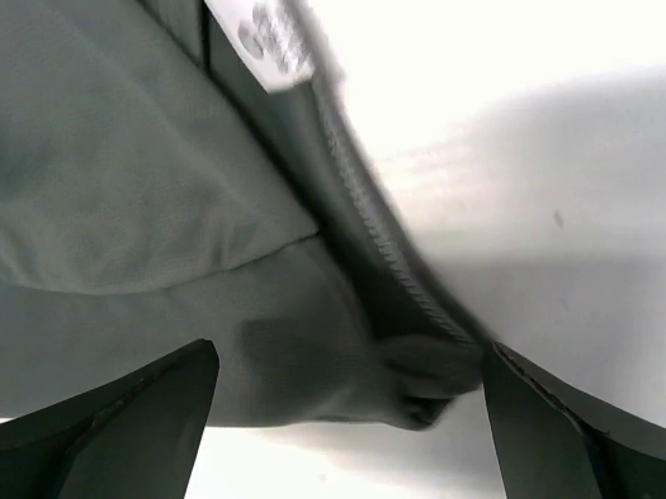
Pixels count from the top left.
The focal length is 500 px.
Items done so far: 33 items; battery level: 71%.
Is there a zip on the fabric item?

Yes, along its edge.

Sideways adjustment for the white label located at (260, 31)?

Left 0.024 m

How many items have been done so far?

33 items have been done so far.

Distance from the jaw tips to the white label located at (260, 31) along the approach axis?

0.061 m

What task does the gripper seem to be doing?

Handling a zipped fabric item.

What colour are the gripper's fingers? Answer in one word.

Black

